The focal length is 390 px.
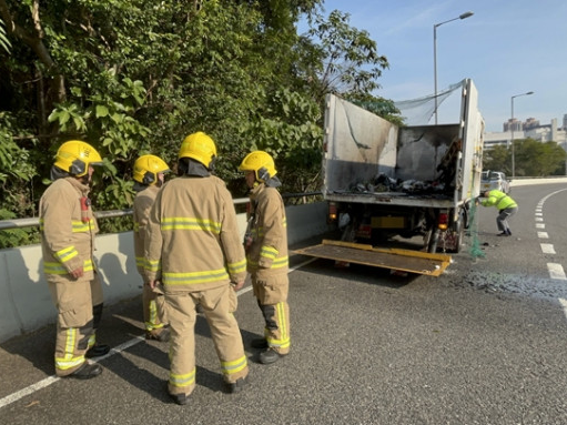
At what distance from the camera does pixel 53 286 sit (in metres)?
2.79

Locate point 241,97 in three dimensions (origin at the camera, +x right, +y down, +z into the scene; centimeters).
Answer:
(-79, -214, 726)

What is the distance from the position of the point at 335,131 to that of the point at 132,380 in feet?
18.0

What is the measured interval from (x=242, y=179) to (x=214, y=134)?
7.34ft

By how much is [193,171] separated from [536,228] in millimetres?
11023

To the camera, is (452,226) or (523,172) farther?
(523,172)

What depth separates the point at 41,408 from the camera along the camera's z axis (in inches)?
95.8

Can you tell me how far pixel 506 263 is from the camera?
673cm

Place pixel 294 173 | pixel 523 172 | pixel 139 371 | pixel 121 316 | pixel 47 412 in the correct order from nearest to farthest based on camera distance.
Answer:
pixel 47 412 < pixel 139 371 < pixel 121 316 < pixel 294 173 < pixel 523 172

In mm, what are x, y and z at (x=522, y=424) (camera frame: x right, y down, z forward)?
(1421, 1268, 2449)

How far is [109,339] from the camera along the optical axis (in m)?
3.50

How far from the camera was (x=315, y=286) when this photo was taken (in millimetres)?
5257

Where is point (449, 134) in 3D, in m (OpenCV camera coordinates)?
(3.64, -1.71, 8.90)

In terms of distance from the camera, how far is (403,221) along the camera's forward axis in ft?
21.9

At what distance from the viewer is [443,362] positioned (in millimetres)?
3200

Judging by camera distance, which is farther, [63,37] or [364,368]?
[63,37]

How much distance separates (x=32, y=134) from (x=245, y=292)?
4.07 metres

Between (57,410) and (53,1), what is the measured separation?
4836mm

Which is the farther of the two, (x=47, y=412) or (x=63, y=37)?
(x=63, y=37)

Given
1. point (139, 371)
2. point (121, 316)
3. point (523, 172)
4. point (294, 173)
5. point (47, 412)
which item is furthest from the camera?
point (523, 172)

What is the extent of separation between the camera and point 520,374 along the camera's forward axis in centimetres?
305

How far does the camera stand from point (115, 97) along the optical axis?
510 cm

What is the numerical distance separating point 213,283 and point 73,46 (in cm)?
429
